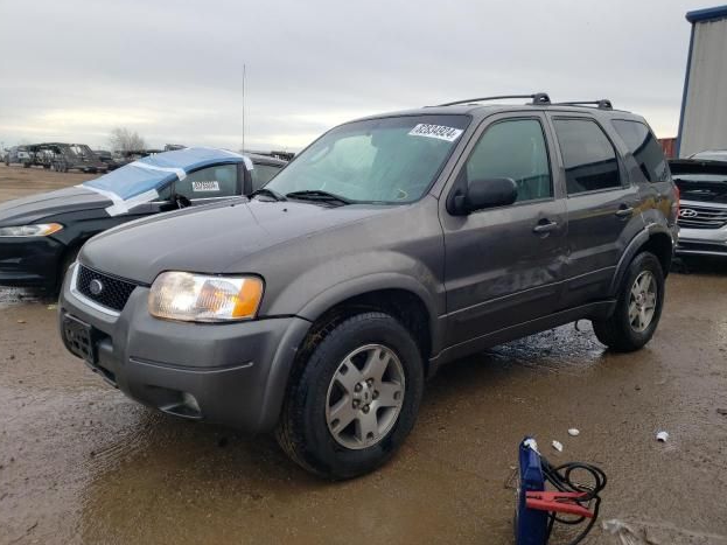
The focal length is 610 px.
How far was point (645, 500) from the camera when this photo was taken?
2.70 metres

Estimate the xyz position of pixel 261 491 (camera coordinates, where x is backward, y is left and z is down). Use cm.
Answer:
(-274, 46, 99)

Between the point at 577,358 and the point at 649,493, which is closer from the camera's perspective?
the point at 649,493

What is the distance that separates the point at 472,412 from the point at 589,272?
48.9 inches

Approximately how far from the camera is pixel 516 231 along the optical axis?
11.2 ft

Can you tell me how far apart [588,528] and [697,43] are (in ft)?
49.5

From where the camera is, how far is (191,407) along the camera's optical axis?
2.52m

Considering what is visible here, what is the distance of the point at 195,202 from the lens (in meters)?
6.06

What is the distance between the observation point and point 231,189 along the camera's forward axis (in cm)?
643

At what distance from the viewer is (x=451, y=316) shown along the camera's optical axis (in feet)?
10.4

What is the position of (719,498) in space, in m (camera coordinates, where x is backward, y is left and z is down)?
(-2.72, -1.60, 1.02)

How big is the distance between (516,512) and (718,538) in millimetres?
843

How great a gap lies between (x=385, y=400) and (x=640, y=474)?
4.20 feet

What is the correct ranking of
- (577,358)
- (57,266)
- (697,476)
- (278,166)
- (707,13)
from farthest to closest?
1. (707,13)
2. (278,166)
3. (57,266)
4. (577,358)
5. (697,476)

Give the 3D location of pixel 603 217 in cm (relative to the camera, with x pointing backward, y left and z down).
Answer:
(-403, -159, -36)

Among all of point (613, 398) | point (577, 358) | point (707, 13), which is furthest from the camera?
point (707, 13)

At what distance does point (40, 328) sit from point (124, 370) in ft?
10.0

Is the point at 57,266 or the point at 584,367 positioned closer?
the point at 584,367

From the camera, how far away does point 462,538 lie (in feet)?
8.00

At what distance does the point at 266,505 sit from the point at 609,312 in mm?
2847

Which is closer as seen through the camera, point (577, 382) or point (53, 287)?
point (577, 382)

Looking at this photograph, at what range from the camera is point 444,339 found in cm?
318

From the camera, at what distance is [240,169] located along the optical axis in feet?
21.4
